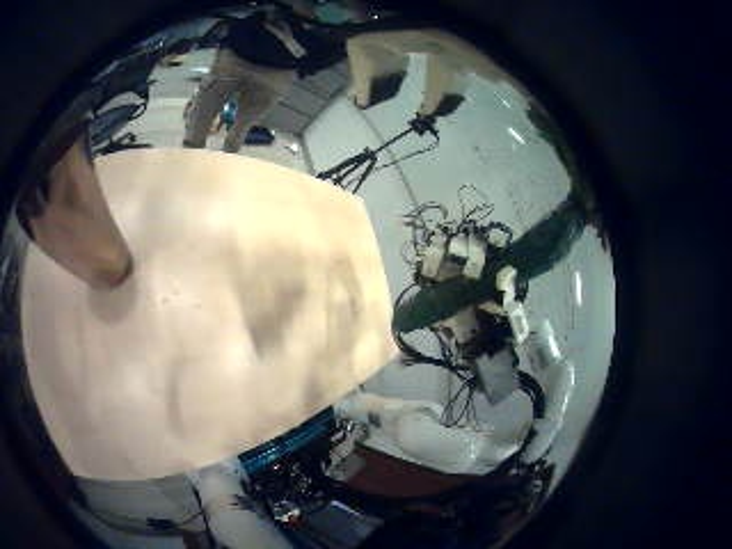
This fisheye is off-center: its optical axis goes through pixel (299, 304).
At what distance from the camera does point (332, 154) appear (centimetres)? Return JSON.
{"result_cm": 133.8}
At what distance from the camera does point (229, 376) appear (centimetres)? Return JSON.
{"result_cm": 29.2}
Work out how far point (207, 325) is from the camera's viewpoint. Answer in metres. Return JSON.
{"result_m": 0.283}
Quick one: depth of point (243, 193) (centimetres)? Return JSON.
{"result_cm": 35.8}
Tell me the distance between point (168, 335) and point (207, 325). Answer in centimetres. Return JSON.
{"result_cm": 7.0}
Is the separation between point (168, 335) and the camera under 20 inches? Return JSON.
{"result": true}
